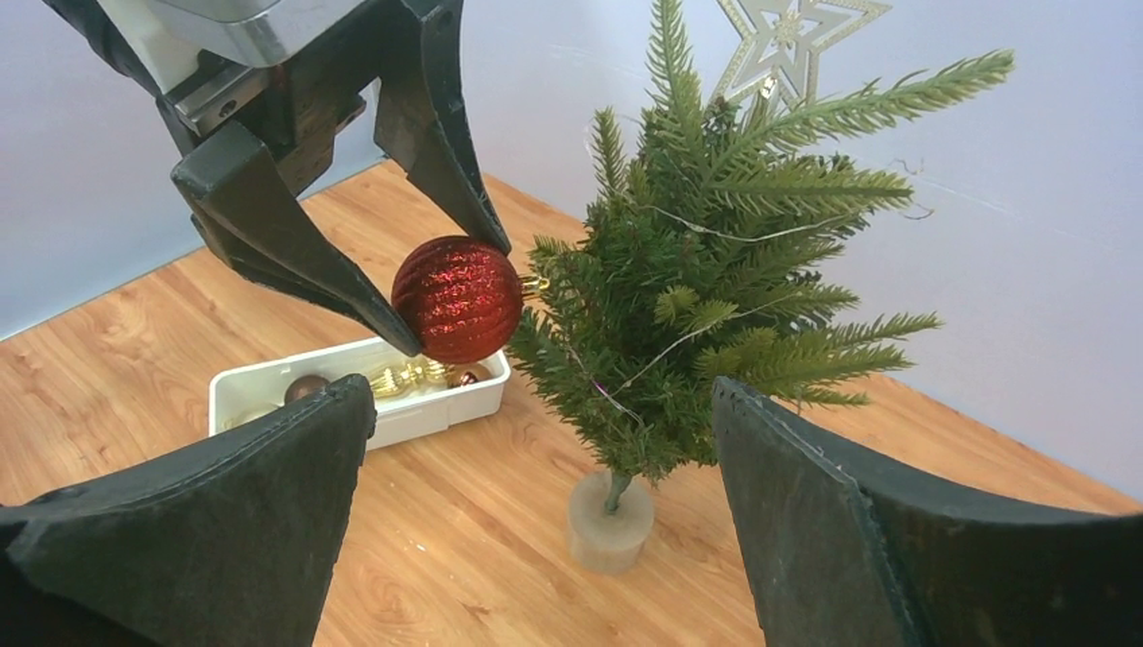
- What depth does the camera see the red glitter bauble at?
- 23.7 cm
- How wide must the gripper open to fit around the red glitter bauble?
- 5.0 cm
